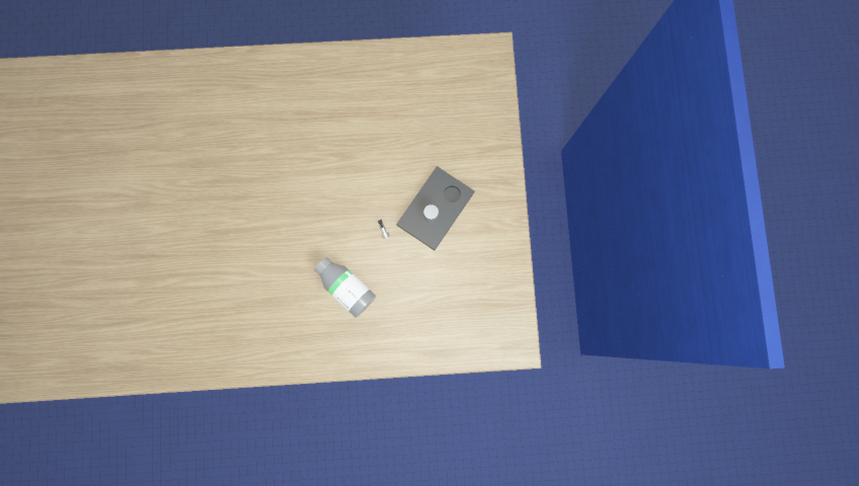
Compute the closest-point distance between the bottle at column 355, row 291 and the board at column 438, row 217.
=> approximately 10.9 cm
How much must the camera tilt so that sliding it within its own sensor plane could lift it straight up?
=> approximately 81 degrees
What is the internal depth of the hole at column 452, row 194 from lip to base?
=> approximately 0.9 cm
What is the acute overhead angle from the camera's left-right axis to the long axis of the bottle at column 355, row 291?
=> approximately 43 degrees
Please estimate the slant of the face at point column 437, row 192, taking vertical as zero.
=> approximately 90 degrees
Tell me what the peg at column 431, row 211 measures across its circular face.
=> approximately 2.3 cm
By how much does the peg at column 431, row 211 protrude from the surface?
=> approximately 3.6 cm
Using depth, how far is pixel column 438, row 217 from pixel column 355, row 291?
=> approximately 18.7 cm
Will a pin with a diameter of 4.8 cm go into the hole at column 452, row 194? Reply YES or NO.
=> NO
